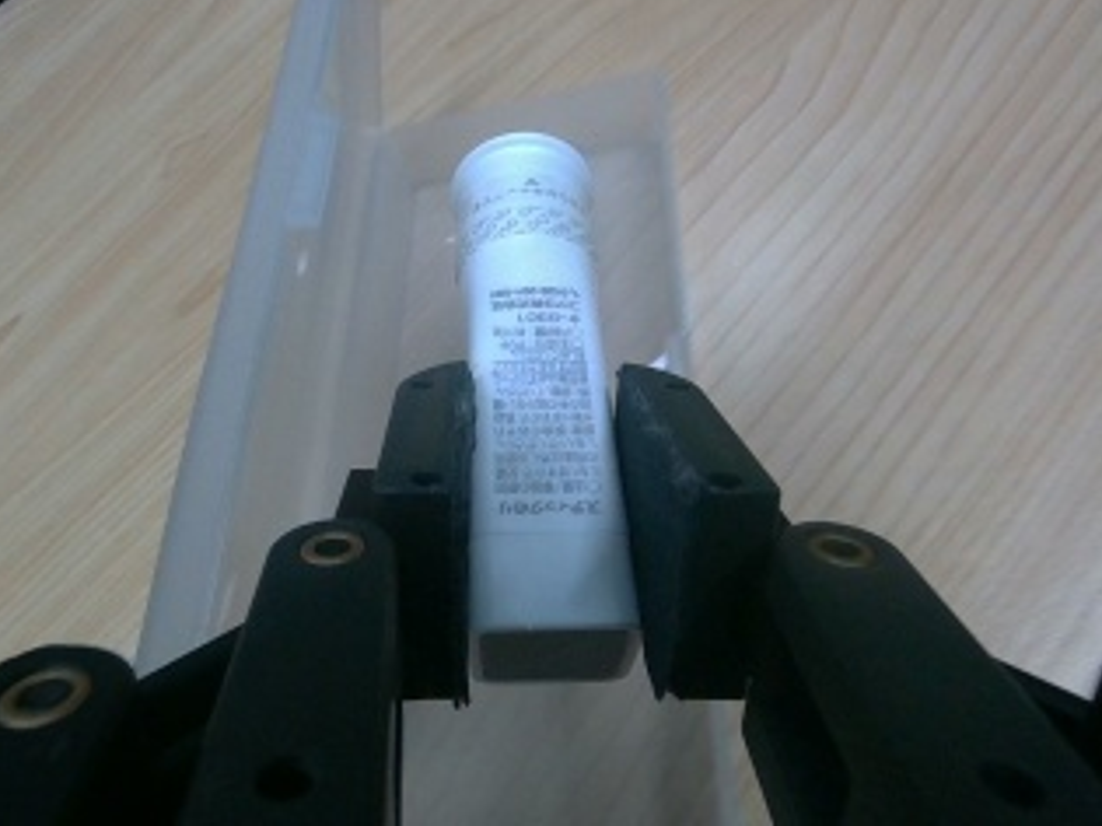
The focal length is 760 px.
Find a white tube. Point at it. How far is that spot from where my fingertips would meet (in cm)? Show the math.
Where the fingertips would meet: pixel (537, 457), depth ~ 11.4 cm
White tube: pixel (537, 390), depth ~ 10.0 cm
Ahead = object depth - fingertip depth = 10.0 - 11.4 = -1.4 cm
Right of the fingertips ~ -0.1 cm
Down from the fingertips ~ -1.0 cm
Straight-line distance = sqrt(ahead**2 + right**2 + down**2) = sqrt((-1.4)**2 + (-0.1)**2 + (-1.0)**2) = 1.7 cm
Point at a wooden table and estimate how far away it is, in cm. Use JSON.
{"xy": [956, 211], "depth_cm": 16.0}
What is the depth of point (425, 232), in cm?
20.3
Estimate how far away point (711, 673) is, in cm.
7.9
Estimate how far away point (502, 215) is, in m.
0.121
